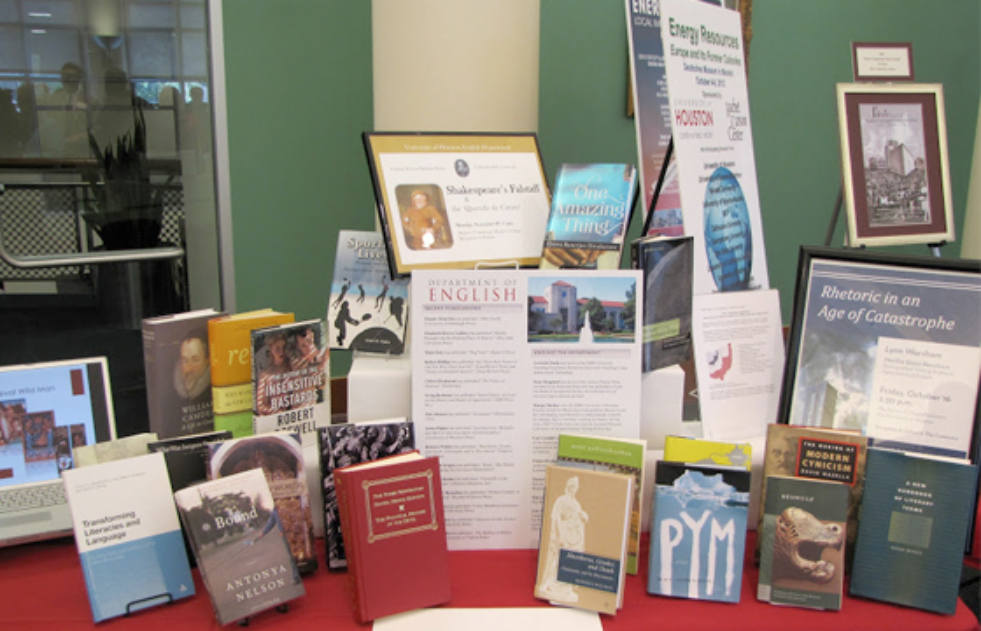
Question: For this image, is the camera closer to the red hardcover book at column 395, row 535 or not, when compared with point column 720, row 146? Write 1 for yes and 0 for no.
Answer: 1

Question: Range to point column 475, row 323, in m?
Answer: 1.68

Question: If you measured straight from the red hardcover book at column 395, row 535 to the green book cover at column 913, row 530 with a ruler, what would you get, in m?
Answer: 0.80

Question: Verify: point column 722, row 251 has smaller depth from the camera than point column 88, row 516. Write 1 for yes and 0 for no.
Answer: 0

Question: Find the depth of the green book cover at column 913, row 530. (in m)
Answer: 1.56

